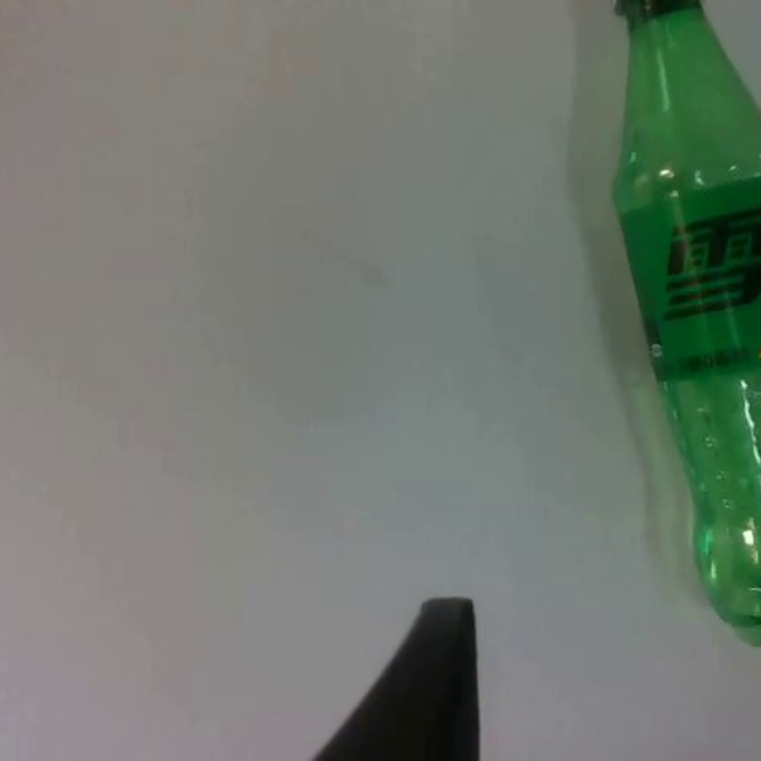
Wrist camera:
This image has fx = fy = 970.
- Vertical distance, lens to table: 33.7 cm
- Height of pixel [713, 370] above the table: 4.8 cm
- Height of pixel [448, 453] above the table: 0.0 cm
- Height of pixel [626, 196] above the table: 2.6 cm
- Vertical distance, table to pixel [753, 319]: 5.7 cm
